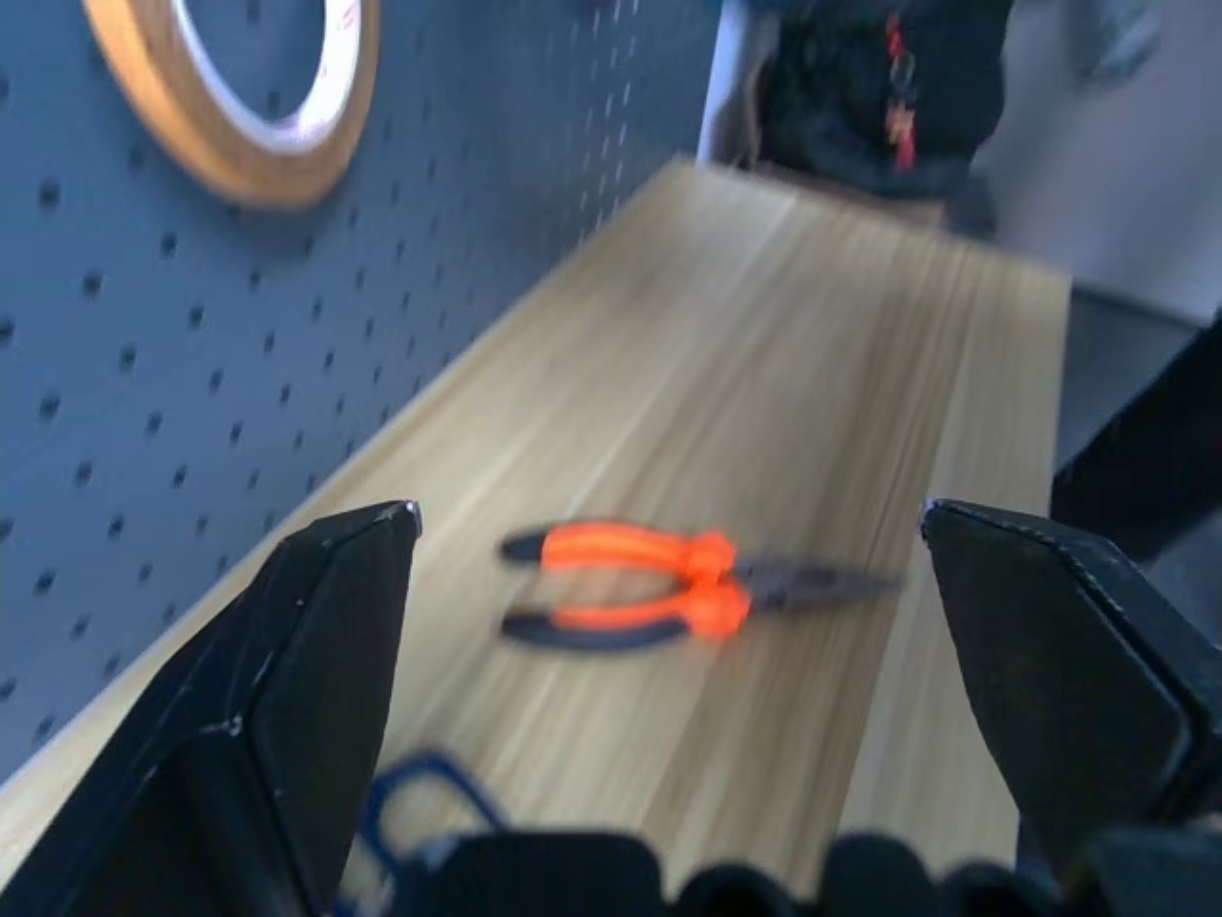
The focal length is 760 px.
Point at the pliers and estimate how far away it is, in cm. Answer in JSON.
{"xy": [728, 583], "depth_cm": 29.6}
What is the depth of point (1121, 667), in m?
0.068
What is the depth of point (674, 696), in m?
0.279
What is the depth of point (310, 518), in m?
0.313
